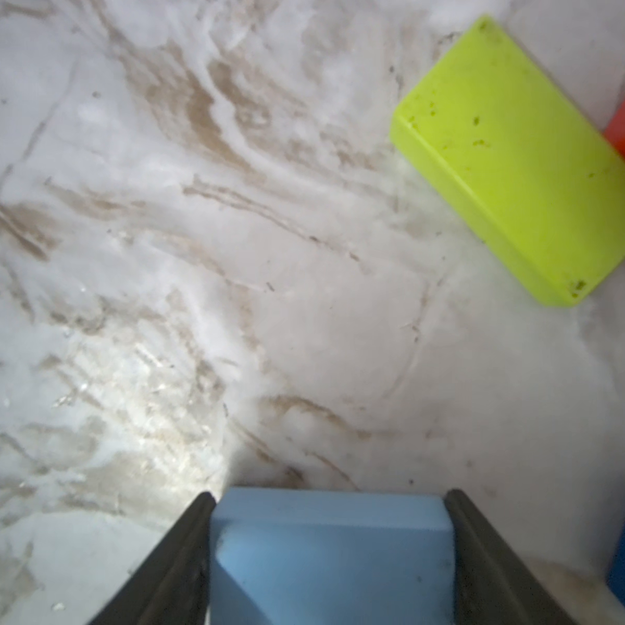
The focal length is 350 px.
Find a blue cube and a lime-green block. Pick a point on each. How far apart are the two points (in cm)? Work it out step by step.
Blue cube: at (323, 558), depth ≈ 8.2 cm
Lime-green block: at (541, 187), depth ≈ 8.1 cm
Offset in the image plane ≈ 9.5 cm
Depth offset = 8.2 - 8.1 = 0.1 cm
Total distance = √(offset in the image plane² + depth offset²) = √(9.5² + 0.1²) = 9.5 cm
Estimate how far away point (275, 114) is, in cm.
9.9
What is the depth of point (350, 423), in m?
0.10
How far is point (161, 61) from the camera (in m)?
0.10
